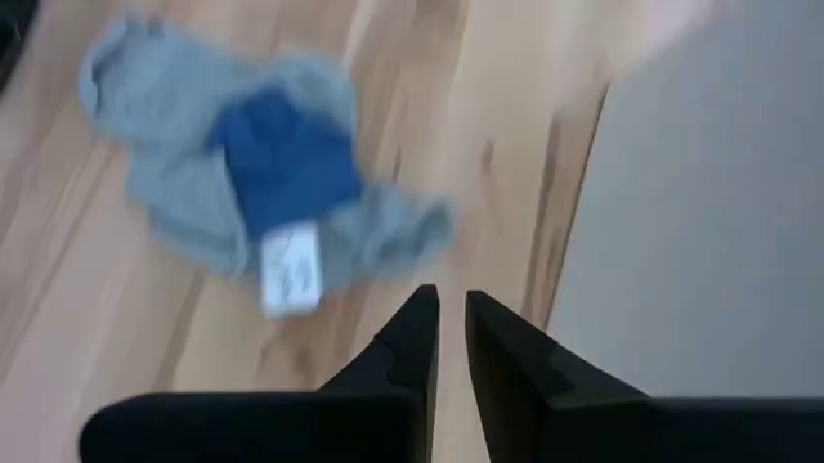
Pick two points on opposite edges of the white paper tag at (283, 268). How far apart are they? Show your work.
True size ≈ 3.6 cm
Edges: (261, 270), (319, 267)
Size in pixels = √((319 − 261)² + (270 − 267)²) = 58 px
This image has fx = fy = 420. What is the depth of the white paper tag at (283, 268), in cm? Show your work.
Depth = focal length × true size ÷ size in pixels = 420 × 3.6 ÷ 58 = 26.1 cm
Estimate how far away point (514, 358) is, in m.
0.070
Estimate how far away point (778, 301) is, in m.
0.163
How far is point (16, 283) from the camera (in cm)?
23.8
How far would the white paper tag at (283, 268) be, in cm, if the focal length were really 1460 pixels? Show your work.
Depth = focal length × true size ÷ size in pixels = 1460 × 3.6 ÷ 58 = 90.6 cm
